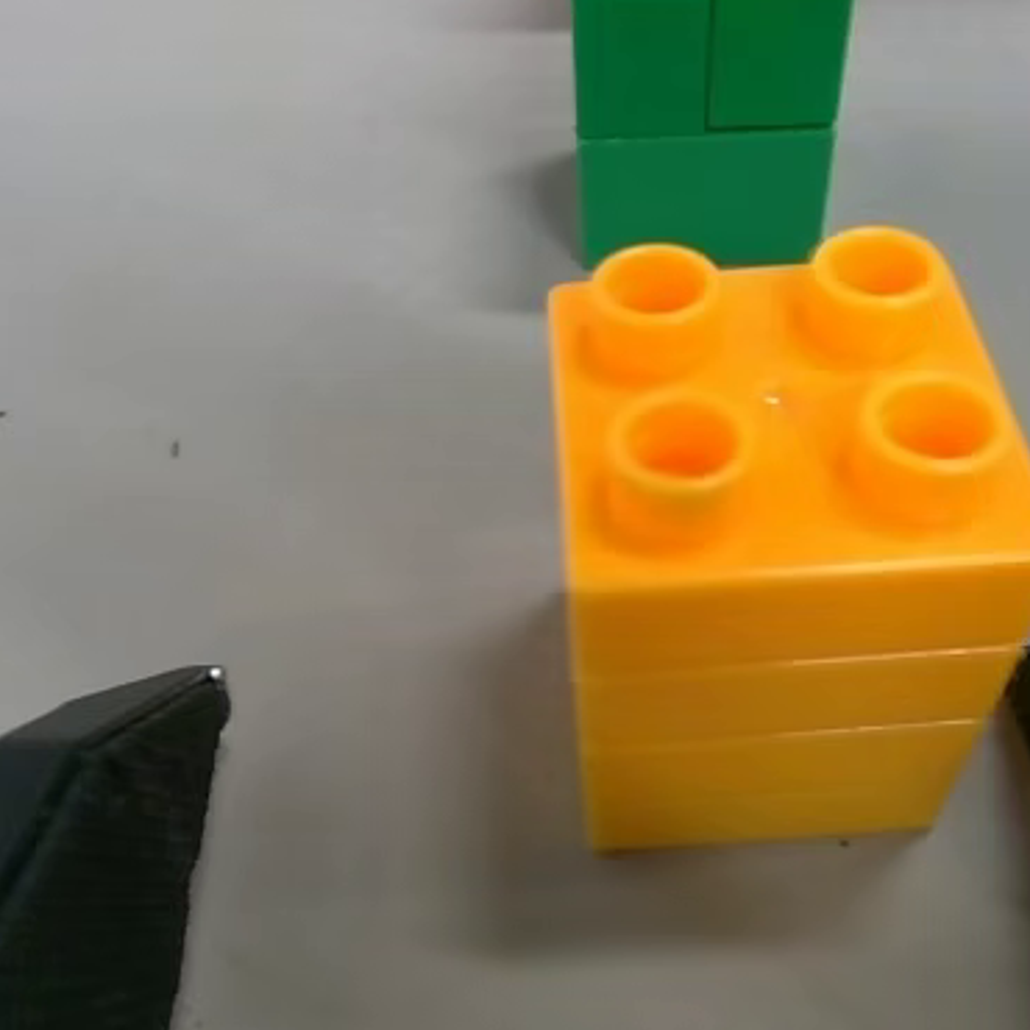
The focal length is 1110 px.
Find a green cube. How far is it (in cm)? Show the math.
Pixel: (727, 193)
Edges: (582, 206), (824, 194)
Size in the image = sqrt((824 - 582)^2 + (206 - 194)^2) = 242 px
Physical size: about 2.9 cm
Distance = focal length * physical size / size in the image = 1110 * 2.9 / 242 = 13.3 cm
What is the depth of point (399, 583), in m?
0.114
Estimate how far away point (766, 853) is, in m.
0.094
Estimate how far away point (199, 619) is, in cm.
11.3
